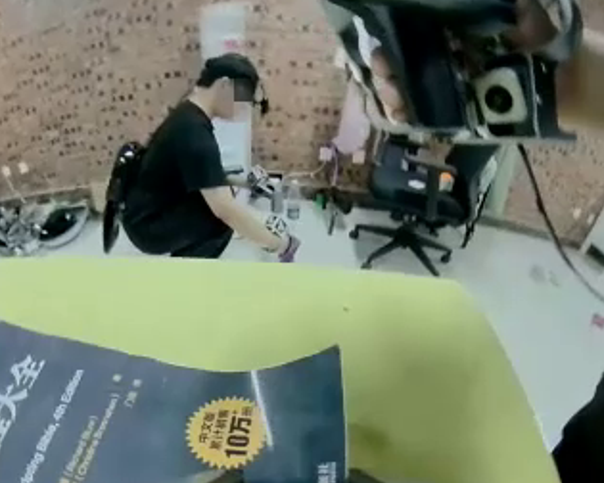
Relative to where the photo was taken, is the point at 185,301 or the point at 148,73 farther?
the point at 148,73

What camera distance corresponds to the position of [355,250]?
185.5 centimetres

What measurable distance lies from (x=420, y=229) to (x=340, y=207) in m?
0.558

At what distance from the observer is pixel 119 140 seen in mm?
2224

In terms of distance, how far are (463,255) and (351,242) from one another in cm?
83.1

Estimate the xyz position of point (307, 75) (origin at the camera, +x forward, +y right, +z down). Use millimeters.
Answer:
(2062, 45, -1186)

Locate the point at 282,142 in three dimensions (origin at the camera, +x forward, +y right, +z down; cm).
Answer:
(228.9, -14.2, -76.3)

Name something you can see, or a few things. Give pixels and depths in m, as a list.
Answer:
- chair (409, 227): 1.805 m

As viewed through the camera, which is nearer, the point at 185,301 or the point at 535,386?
the point at 185,301

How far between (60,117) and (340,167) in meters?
2.354

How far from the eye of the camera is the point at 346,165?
232.4cm

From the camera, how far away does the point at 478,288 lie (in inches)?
67.44

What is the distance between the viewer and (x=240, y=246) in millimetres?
1772

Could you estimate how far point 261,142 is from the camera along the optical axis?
7.500ft

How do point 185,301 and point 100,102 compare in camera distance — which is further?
point 100,102

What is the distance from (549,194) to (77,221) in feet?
12.697

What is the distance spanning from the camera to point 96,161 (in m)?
2.283

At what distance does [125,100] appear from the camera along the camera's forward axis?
2.079 metres
